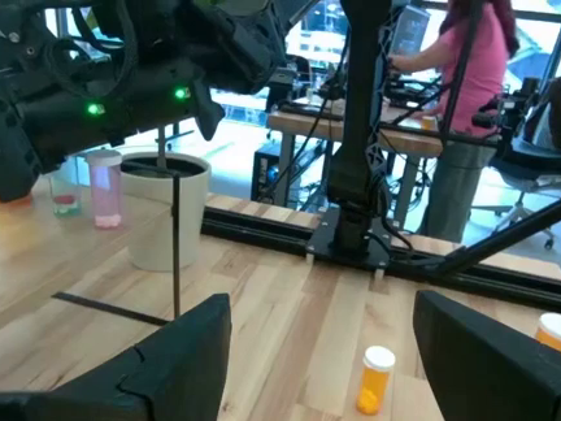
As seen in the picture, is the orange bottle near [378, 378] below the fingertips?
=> Yes.
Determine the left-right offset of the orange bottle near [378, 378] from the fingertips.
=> 0.074 m right, roughly.
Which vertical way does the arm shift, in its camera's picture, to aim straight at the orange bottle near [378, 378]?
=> The answer is down.
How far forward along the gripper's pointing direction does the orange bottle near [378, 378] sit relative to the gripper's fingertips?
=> 0.212 m in the pointing direction.
